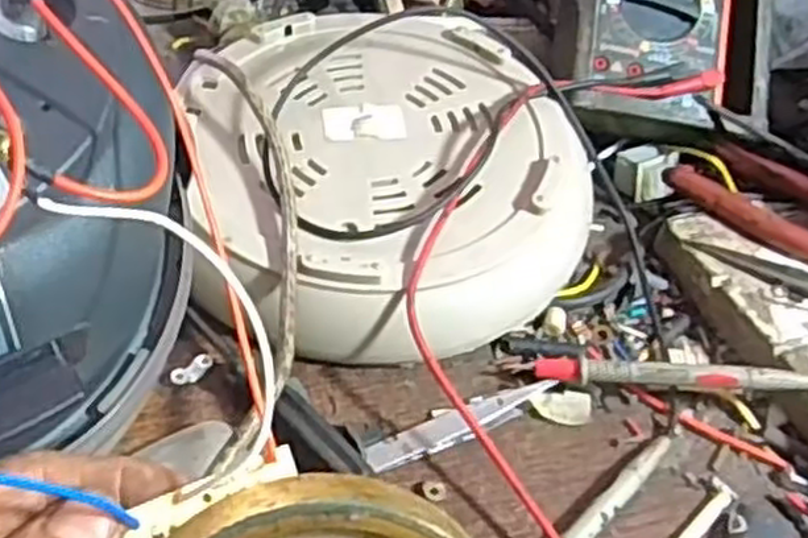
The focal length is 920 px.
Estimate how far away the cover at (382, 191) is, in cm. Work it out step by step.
Edges: (204, 183), (594, 183)
True size ≈ 19.5 cm
Size in pixels = 594 − 204 = 390 px
Depth = focal length × true size / size in pixels = 920 × 19.5 / 390 = 46.0 cm
